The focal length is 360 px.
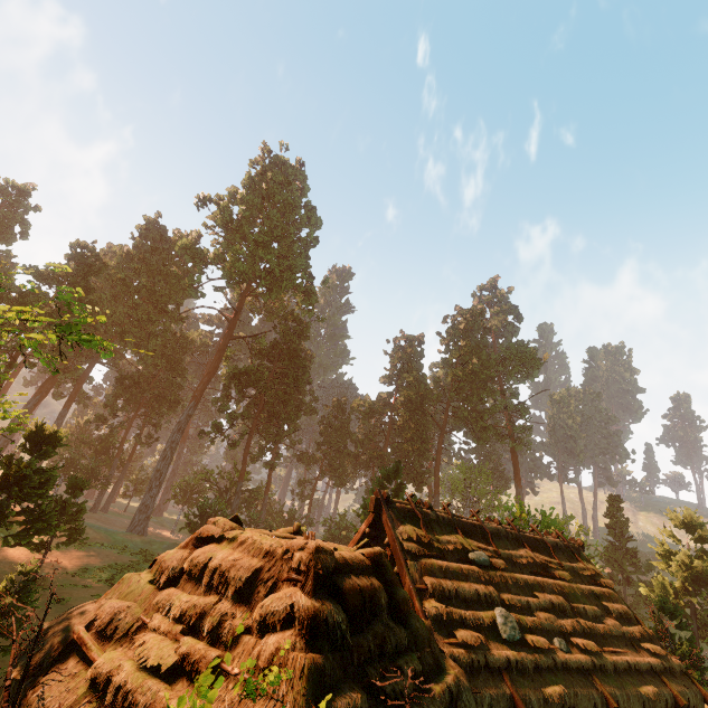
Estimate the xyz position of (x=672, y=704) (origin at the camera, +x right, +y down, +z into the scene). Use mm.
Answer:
(10933, 11988, 12268)

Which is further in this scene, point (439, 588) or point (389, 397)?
point (389, 397)

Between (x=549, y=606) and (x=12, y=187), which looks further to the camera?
(x=12, y=187)

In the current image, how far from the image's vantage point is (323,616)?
571 cm

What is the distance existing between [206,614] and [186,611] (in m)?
0.48

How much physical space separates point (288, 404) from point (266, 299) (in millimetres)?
13309

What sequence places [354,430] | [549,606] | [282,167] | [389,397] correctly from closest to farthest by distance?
[549,606] < [282,167] < [389,397] < [354,430]

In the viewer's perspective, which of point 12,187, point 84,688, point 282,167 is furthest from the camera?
point 282,167

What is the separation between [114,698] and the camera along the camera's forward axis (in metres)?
5.35

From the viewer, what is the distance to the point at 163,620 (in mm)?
6268

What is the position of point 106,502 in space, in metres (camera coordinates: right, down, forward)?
(-30.33, 18.24, 44.08)

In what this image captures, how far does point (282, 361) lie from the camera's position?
1789 inches

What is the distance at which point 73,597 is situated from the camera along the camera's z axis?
20773 millimetres

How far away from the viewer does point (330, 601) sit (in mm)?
6077

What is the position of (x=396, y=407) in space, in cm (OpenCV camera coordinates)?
(732, 914, 6125)

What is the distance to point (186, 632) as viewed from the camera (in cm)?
603

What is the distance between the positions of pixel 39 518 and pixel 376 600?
20.8 metres

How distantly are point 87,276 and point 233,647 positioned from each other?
4156 cm

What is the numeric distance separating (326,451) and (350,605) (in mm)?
47795

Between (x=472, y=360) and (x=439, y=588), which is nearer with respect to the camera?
(x=439, y=588)

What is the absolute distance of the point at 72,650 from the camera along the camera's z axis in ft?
20.3

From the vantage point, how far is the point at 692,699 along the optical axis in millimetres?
12821

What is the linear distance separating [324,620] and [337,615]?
209 millimetres
